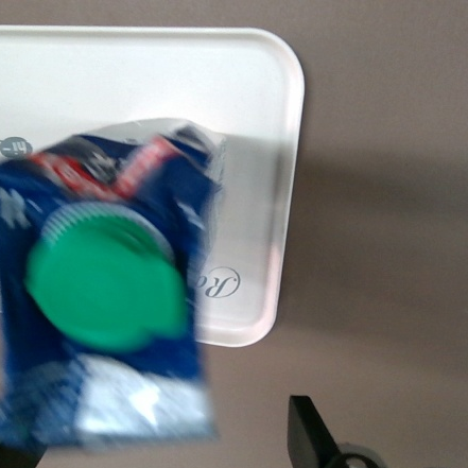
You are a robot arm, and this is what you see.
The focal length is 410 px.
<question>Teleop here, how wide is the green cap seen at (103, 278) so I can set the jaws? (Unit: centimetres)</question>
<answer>4 cm.</answer>
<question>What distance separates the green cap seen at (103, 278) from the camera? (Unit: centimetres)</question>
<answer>11 cm.</answer>
